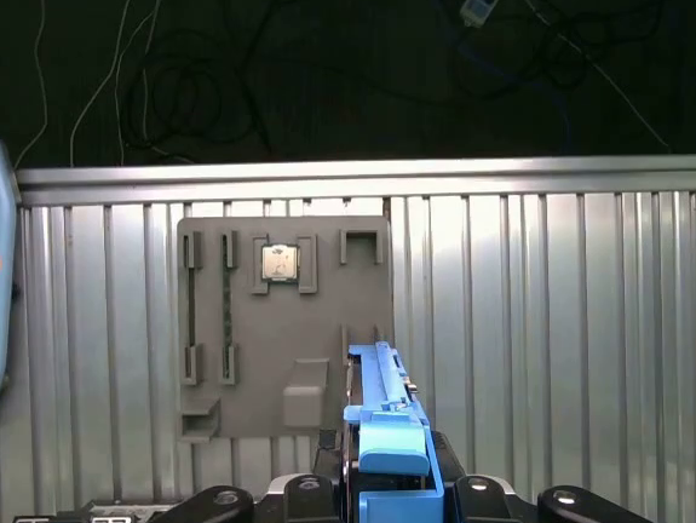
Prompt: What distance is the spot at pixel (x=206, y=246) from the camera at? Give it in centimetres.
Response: 46.5 centimetres

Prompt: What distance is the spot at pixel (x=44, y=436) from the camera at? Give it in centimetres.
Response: 47.5 centimetres

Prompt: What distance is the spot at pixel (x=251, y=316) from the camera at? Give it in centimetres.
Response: 46.8 centimetres

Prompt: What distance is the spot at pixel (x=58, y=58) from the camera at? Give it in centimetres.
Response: 131.1 centimetres

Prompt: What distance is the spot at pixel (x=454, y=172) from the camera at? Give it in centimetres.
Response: 48.0 centimetres

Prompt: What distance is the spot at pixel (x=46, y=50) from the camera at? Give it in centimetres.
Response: 131.2 centimetres

